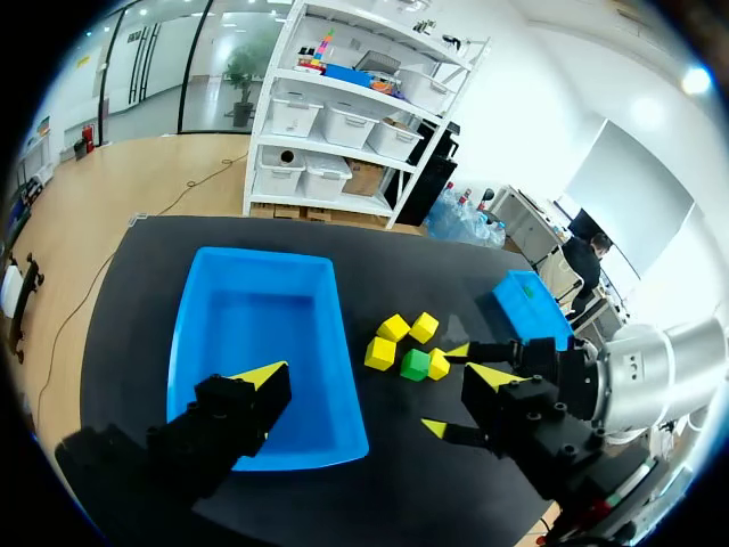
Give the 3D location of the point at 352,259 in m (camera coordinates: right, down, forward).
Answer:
(-0.041, -0.034, 0.424)

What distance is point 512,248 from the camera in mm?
2665

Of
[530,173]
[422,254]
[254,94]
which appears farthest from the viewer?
[530,173]

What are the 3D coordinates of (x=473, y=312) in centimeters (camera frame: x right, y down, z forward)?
(20.0, 7.0, 46.0)

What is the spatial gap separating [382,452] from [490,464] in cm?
18.1

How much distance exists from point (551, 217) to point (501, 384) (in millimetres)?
2949

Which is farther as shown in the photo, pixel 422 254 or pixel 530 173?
pixel 530 173

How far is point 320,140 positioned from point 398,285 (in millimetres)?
1224

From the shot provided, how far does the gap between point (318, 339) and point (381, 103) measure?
186.9 centimetres

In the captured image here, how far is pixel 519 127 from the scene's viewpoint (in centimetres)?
179.4

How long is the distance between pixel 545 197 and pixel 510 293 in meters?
3.197

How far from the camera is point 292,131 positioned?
3.768 ft

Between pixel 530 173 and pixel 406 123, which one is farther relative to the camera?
pixel 530 173

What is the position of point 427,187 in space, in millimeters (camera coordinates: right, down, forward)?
(422, -742, 1823)

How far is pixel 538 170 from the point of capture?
7.403ft

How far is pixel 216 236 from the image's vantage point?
1.085 ft

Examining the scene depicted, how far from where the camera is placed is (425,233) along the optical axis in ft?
6.850

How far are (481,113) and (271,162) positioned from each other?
1836mm

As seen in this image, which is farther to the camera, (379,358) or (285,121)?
(285,121)

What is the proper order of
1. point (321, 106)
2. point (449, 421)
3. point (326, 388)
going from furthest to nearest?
1. point (321, 106)
2. point (449, 421)
3. point (326, 388)

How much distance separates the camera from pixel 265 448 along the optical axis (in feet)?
0.600

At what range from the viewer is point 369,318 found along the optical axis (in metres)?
0.352

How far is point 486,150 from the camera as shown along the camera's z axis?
196.8 centimetres
